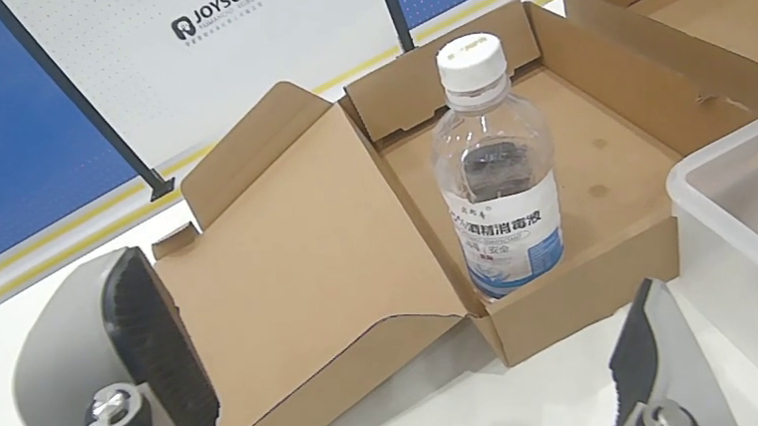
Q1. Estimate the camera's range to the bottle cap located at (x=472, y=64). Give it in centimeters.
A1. 21.0 centimeters from the camera.

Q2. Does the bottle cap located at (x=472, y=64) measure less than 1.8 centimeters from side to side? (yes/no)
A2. No

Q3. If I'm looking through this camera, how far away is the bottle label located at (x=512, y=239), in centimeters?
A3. Approximately 26.8 centimeters.

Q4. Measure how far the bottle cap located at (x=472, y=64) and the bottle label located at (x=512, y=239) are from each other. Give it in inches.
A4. 4.0 inches or so.

